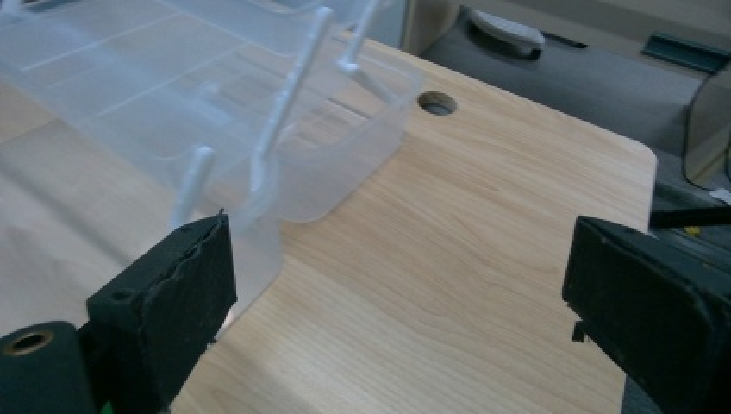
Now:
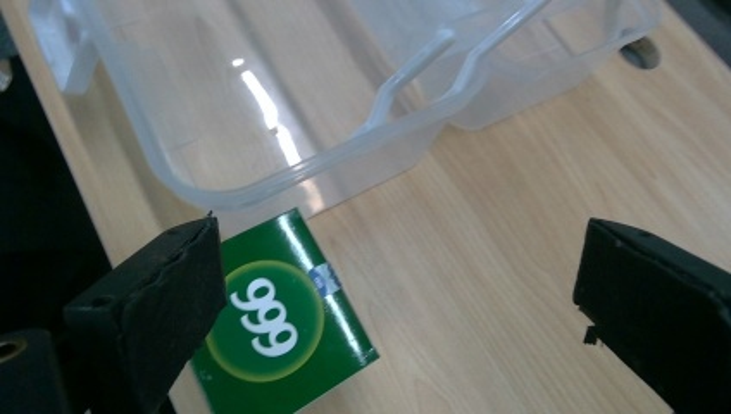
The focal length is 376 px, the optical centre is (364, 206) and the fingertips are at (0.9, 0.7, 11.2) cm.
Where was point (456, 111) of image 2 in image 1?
[264, 208]
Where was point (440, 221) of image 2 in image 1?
[322, 316]
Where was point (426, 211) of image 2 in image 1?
[305, 312]
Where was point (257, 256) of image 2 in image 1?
out of view
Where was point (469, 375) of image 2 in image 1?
out of view
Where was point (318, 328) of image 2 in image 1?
out of view
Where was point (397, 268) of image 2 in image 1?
[295, 387]
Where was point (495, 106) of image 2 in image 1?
[328, 188]
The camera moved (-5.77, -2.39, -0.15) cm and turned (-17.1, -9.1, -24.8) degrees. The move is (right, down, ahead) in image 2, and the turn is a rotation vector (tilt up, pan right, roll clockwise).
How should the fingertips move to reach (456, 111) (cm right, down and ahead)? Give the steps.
In image 1: (264, 208)
Lens distortion: small
With the camera's turn undone = (264, 208) rotated by (17.1, 9.1, 24.8) degrees = (354, 66)
Disparity in x = 354 - 456 = -102 px
Pixels from centre = 354 - 364 = -10 px
Depth = (focal length · move right - pixels from centre · move ahead) / disparity = (376 · (-5.77) - (-10) · (-0.15)) / (-102) = (-2169.52 - 1.5) / (-102) = -2171.02 / (-102) = 21.3 cm
Right of the camera = (x - centre x) · depth / focal length = (456 - 364) · 21.3 / 376 = 5.2 cm
Down from the camera = (y - centre y) · depth / focal length = (111 - 206) · 21.3 / 376 = -5.4 cm
Offset = (right, down, depth) - fingertips = (5.2, -5.4, 21.3) - (0.9, 0.7, 11.2) = (4.3, -6.1, 10.1) cm
Would closing now pinch that exact spot? no
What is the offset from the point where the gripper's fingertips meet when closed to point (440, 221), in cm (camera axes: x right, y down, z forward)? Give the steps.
In image 1: (322, 316)
Lens distortion: small
With the camera's turn undone = (322, 316) rotated by (17.1, 9.1, 24.8) degrees = (364, 190)
Disparity in x = 364 - 440 = -76 px
Pixels from centre = 364 - 364 = 0 px
Depth = (focal length · move right - pixels from centre · move ahead) / disparity = (376 · (-5.77) - 0 · (-0.15)) / (-76) = (-2169.52 - 0) / (-76) = -2169.52 / (-76) = 28.5 cm
Right of the camera = (x - centre x) · depth / focal length = (440 - 364) · 28.5 / 376 = 5.8 cm
Down from the camera = (y - centre y) · depth / focal length = (221 - 206) · 28.5 / 376 = 1.1 cm
Offset = (right, down, depth) - fingertips = (5.8, 1.1, 28.5) - (0.9, 0.7, 11.2) = (4.9, 0.4, 17.3) cm
Would closing now pinch that exact spot? no
